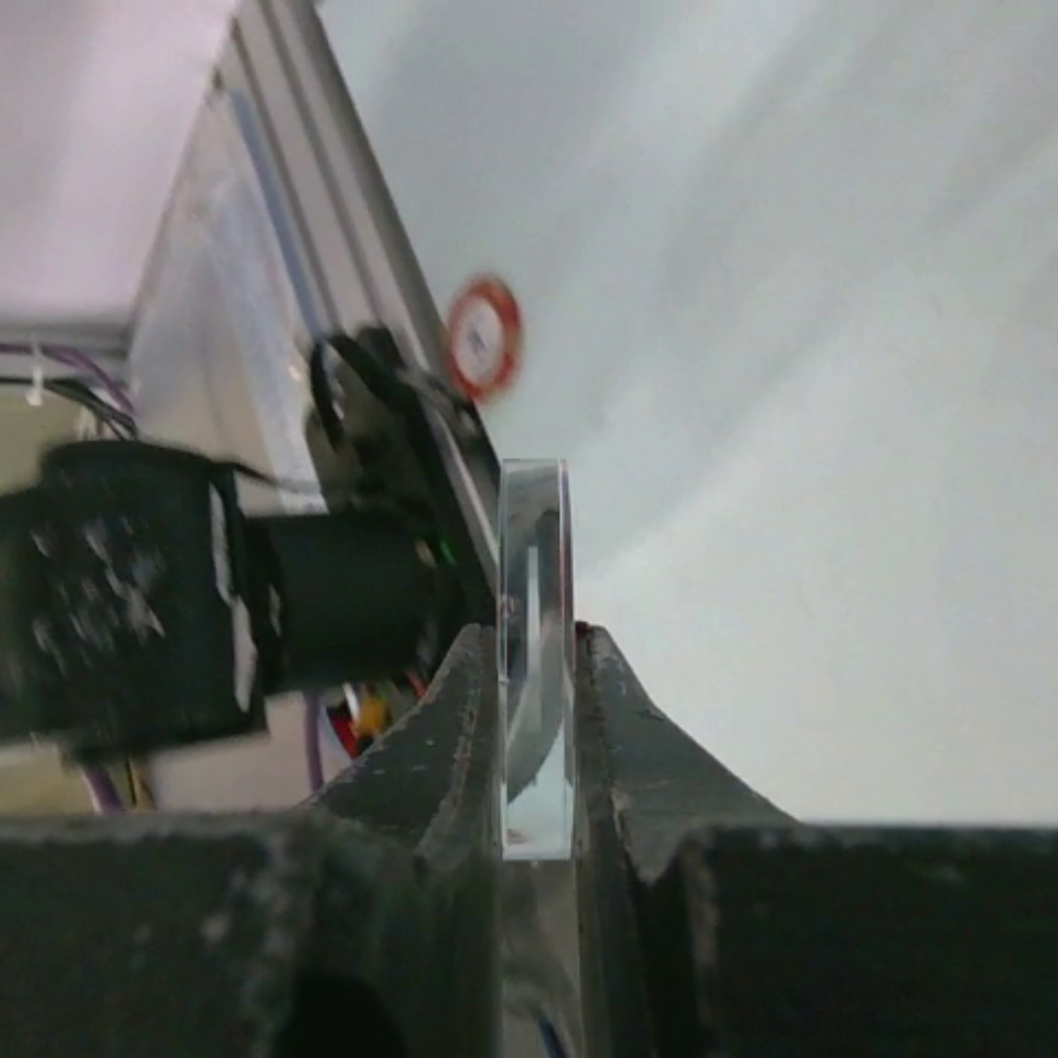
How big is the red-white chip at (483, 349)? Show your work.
Real size ≈ 4.1 cm
Opposite edges: (483, 276), (483, 402)
Size in pixels = 402 - 276 = 126 px
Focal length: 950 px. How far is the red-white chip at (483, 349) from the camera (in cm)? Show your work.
Distance = focal length * real size / size in pixels = 950 * 4.1 / 126 = 30.9 cm
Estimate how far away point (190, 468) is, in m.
0.26
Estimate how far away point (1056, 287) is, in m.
0.17
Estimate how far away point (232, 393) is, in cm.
48.0
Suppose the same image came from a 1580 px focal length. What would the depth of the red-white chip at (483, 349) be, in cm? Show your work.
Distance = focal length * real size / size in pixels = 1580 * 4.1 / 126 = 51.4 cm
